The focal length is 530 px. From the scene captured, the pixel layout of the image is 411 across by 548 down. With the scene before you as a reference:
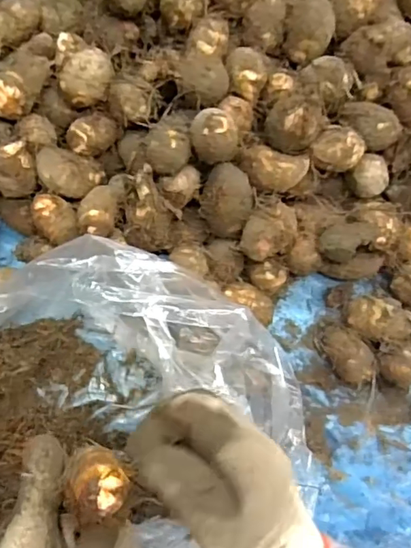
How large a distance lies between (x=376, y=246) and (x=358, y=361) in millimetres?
97

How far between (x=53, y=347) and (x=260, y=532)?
258 mm

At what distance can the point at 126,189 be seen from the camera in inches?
17.28

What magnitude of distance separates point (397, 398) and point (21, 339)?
1.105ft

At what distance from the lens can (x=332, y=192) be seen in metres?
0.493

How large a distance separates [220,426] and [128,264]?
0.480 ft

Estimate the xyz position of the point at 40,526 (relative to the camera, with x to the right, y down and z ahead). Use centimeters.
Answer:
(-9.3, 14.3, 27.4)

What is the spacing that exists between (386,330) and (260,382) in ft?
0.381

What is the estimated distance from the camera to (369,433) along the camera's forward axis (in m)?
0.467

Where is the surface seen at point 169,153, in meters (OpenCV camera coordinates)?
(-0.029, -0.088, 0.414)

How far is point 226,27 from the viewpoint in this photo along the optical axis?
45.9 cm

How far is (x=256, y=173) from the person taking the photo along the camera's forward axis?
44.9cm

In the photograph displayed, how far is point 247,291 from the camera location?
463 millimetres

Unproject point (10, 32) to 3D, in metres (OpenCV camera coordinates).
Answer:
(-0.161, -0.193, 0.444)

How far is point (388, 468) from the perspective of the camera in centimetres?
46.5

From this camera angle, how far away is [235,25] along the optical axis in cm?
47.3

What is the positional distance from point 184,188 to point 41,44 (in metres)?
0.169

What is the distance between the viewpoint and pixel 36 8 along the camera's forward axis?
0.455 metres
